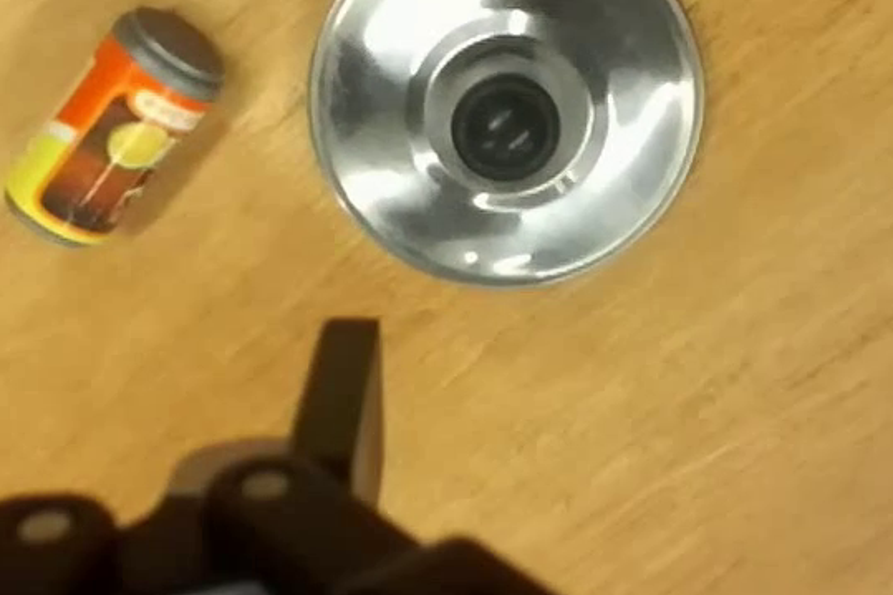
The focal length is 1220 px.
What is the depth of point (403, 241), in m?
0.300
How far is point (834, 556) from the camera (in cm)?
35.2
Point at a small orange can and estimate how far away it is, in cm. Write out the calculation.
Location: (113, 126)
Endpoints: (45, 230), (191, 25)
Size in the image = sqrt((191 - 45)**2 + (230 - 25)**2) = 252 px
Physical size ~ 5.9 cm
Depth = focal length * physical size / size in the image = 1220 * 5.9 / 252 = 28.6 cm
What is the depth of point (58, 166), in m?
0.278
